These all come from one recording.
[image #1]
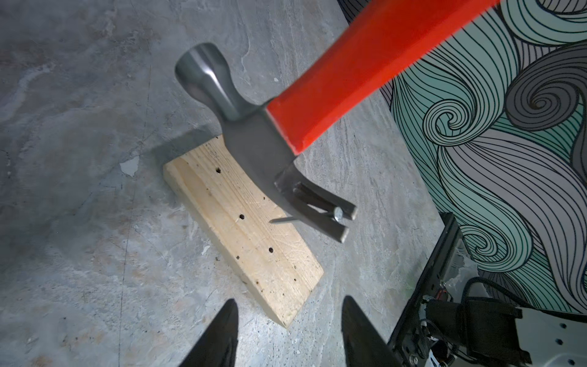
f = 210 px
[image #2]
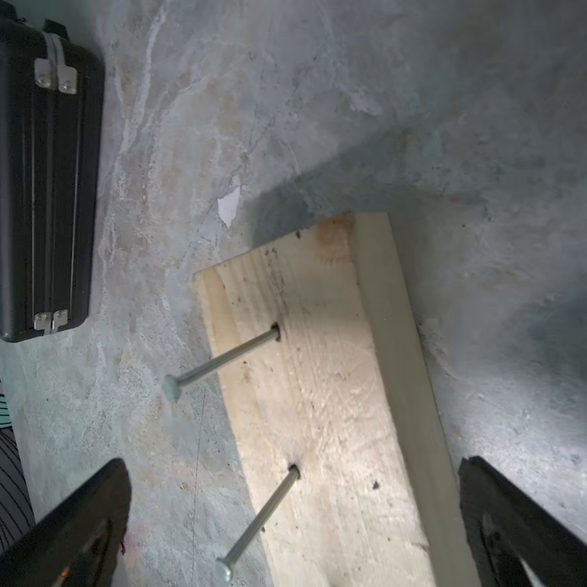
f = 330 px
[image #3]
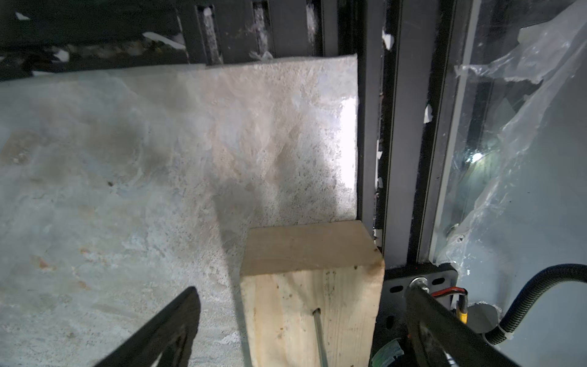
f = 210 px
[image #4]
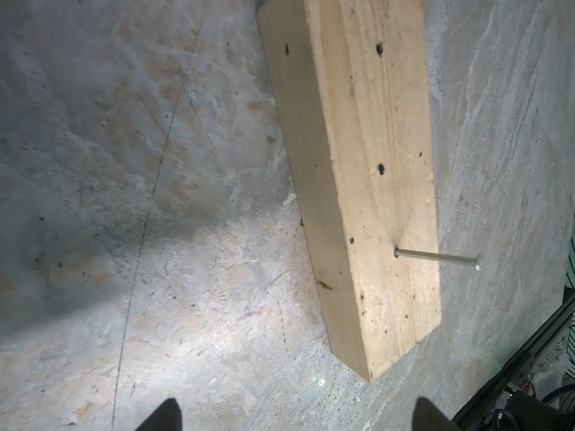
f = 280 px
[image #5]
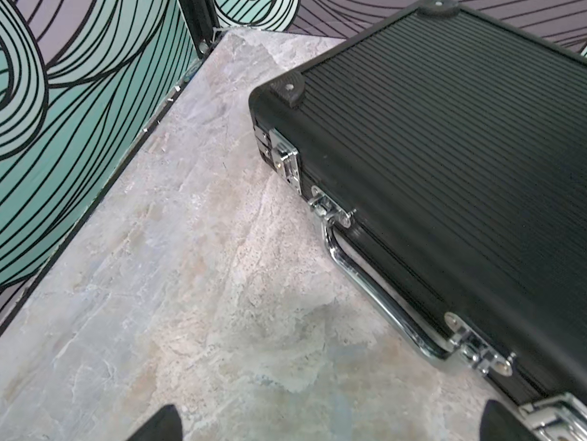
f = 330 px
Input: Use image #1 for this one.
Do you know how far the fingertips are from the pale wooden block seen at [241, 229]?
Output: About 13.4 cm.
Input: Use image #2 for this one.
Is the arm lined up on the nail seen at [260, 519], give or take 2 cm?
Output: No.
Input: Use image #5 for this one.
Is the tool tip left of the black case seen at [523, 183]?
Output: Yes.
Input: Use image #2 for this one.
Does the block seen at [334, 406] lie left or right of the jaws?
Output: Right, no doubt.
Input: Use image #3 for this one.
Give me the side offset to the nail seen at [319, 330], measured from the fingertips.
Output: About 1.1 cm to the right, I think.
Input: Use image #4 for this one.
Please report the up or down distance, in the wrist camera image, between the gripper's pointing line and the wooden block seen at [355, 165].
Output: Offset is 5.9 cm up.
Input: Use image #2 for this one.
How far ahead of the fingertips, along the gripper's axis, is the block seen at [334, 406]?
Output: 2.2 cm in the pointing direction.
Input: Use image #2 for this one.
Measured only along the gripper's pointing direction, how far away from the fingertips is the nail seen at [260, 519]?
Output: Around 0.9 cm forward.
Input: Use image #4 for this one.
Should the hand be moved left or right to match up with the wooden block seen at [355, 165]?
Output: Right, I think.
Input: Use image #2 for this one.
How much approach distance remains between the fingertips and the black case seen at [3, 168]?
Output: 15.6 cm.
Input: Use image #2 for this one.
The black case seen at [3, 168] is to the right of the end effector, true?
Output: No.
